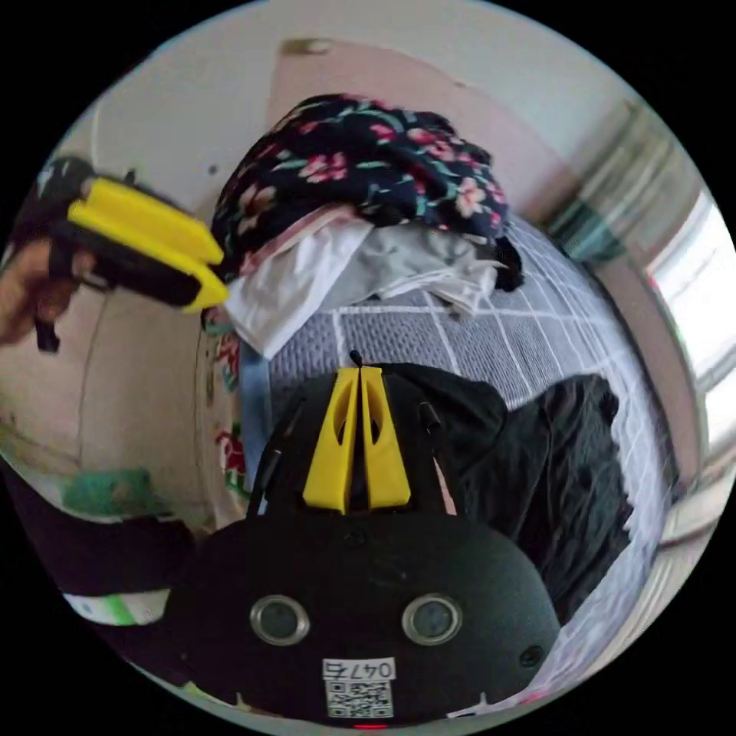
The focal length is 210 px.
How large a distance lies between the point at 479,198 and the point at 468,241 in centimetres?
8.2

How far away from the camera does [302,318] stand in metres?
0.220

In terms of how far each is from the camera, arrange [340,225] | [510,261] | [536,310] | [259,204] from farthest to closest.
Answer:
1. [536,310]
2. [510,261]
3. [340,225]
4. [259,204]

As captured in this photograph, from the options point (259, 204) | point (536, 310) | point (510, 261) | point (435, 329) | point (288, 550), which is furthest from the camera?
point (536, 310)

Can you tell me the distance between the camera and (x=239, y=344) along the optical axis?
22.0 cm

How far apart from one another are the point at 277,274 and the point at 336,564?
0.838 ft

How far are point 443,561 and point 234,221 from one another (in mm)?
330

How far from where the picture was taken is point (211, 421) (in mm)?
195

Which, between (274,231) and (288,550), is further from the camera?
(274,231)

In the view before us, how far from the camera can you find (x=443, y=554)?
0.133 feet

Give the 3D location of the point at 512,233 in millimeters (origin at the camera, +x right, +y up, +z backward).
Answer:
(546, 540, -621)

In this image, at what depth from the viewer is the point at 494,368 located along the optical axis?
29.8 cm

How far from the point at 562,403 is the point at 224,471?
1.615 feet

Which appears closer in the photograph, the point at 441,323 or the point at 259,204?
the point at 259,204

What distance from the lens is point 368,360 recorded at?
0.803ft

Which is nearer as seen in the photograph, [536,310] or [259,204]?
[259,204]

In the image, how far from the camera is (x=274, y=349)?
0.681ft

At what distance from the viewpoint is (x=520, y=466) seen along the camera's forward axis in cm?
21.6

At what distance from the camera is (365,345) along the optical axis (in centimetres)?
25.2

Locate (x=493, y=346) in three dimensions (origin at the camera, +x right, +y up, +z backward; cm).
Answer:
(19.9, 4.4, -31.8)

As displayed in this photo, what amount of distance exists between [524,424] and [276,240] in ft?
1.256

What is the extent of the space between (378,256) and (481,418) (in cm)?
24.5

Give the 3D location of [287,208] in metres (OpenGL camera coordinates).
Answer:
(-0.092, 0.179, -0.183)
